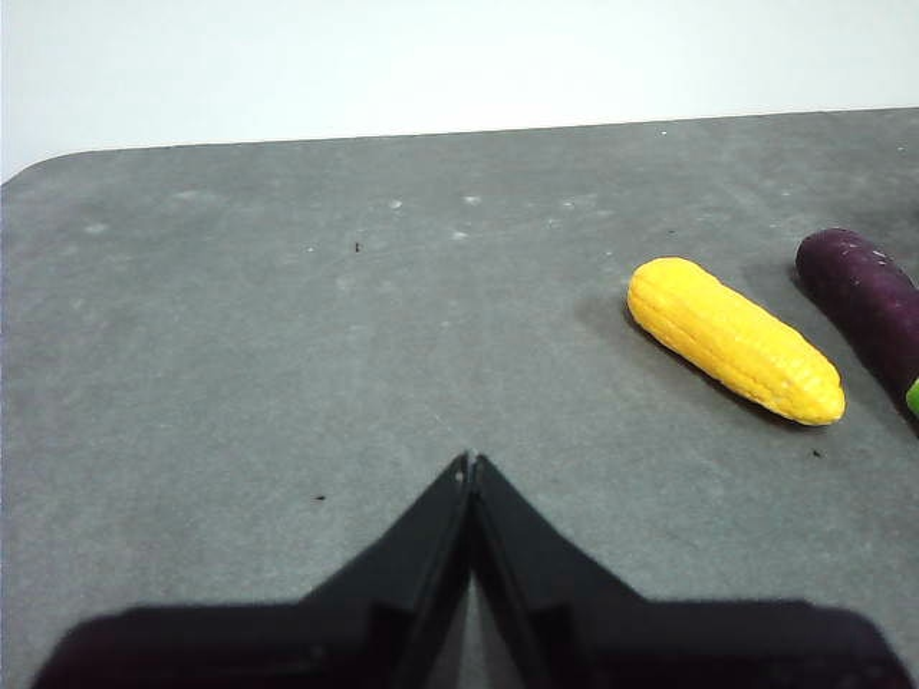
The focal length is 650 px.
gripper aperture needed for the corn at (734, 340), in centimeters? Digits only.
4.6
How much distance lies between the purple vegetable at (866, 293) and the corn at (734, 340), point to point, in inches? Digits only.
3.8
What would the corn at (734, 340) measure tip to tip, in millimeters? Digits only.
129
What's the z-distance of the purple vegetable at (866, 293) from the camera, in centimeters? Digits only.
35.1
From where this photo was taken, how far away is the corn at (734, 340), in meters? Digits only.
0.314
